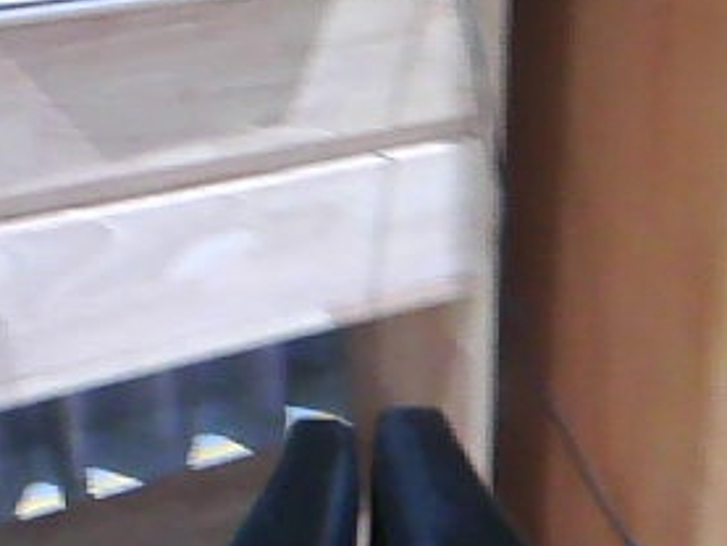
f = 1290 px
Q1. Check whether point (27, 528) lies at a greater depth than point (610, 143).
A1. Yes

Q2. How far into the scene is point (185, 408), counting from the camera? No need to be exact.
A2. Point (185, 408) sits 1.7 meters from the camera.

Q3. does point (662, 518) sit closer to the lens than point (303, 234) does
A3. No

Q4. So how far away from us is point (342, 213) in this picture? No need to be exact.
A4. From the look of it, point (342, 213) is 1.1 meters from the camera.

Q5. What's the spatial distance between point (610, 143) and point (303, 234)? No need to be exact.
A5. A straight line from point (610, 143) to point (303, 234) would be 0.3 meters long.

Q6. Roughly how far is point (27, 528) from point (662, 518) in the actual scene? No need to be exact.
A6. The vector from point (27, 528) to point (662, 518) has a length of 0.7 meters.

